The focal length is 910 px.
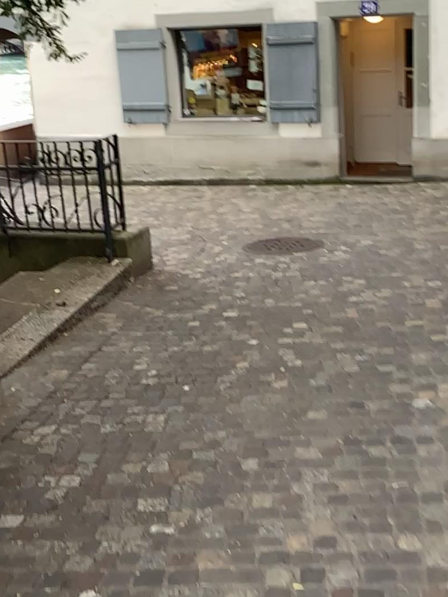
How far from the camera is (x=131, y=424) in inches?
167

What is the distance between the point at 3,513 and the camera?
3490 millimetres

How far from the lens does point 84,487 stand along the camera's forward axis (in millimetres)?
3640

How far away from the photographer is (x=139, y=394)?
15.2 feet

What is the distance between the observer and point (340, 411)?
4.17 meters

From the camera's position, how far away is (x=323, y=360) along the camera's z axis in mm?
4901

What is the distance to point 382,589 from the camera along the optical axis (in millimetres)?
2767

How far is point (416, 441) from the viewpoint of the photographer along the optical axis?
3.74m
